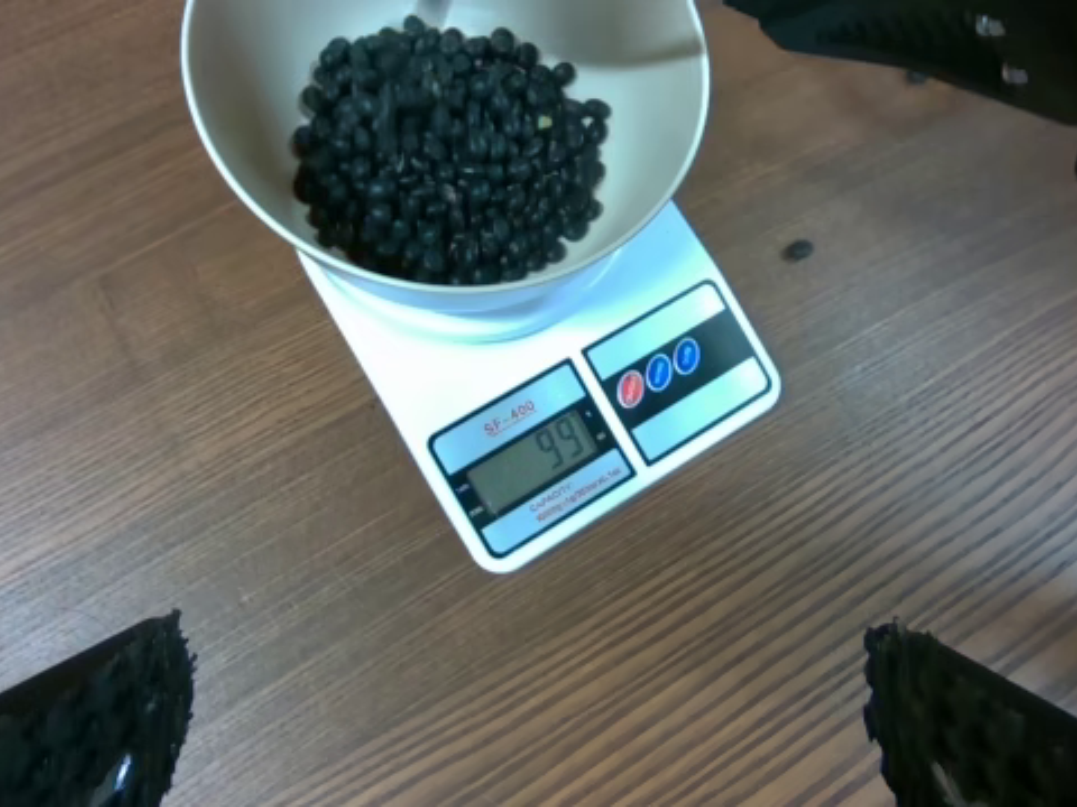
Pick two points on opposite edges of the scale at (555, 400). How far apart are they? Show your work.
Physical size ≈ 14.9 cm
Edges: (396, 420), (699, 244)
Size in the image = √((699 − 396)² + (420 − 244)²) = 350 px
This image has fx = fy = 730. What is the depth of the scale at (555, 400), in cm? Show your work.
Distance = focal length × physical size / size in the image = 730 × 14.9 / 350 = 31.1 cm
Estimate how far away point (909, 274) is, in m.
0.354
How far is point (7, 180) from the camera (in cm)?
30.7
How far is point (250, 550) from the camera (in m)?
0.289
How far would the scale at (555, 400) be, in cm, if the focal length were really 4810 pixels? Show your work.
Distance = focal length × physical size / size in the image = 4810 × 14.9 / 350 = 204.8 cm
